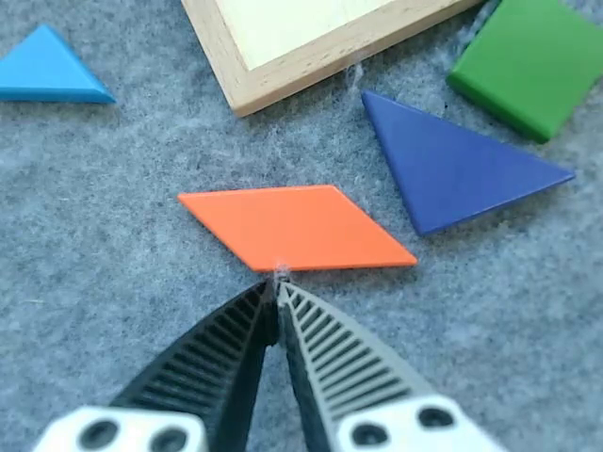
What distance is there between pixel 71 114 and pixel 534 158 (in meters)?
0.147

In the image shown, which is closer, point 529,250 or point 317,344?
point 317,344

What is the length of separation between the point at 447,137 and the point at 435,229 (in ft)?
0.088

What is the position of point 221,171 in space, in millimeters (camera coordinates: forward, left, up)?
(139, 26, 17)

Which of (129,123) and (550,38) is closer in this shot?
(550,38)

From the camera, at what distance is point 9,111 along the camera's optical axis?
148 millimetres

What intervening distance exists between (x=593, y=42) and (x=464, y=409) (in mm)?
112

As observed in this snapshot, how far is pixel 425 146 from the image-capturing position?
12.4cm

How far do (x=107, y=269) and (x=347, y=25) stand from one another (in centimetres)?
10.8

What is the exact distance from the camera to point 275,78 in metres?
0.129

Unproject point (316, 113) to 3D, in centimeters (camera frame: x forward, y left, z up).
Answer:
(13.7, -0.5, 3.6)

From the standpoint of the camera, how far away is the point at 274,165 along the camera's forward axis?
0.450ft

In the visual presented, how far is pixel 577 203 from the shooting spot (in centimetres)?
12.7

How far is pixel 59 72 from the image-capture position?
137 mm

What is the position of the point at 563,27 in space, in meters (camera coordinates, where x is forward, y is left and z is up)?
(0.122, -0.075, 0.057)

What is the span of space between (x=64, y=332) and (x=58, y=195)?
4.6 cm

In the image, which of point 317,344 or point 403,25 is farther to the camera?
point 403,25

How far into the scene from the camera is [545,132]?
4.75 inches

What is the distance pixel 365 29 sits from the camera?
0.418 ft

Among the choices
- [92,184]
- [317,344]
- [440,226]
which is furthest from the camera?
[92,184]

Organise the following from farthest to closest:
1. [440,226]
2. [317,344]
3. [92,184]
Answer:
[92,184]
[440,226]
[317,344]

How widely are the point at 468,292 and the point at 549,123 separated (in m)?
0.053

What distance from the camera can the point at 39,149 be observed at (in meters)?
0.146
